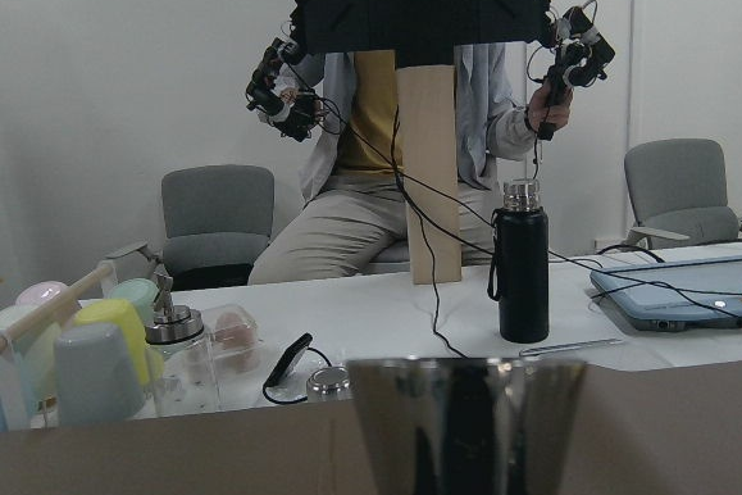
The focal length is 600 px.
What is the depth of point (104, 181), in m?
2.259
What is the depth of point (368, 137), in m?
1.453
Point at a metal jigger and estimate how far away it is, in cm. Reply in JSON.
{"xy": [468, 434], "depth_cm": 18.5}
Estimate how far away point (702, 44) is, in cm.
237.7
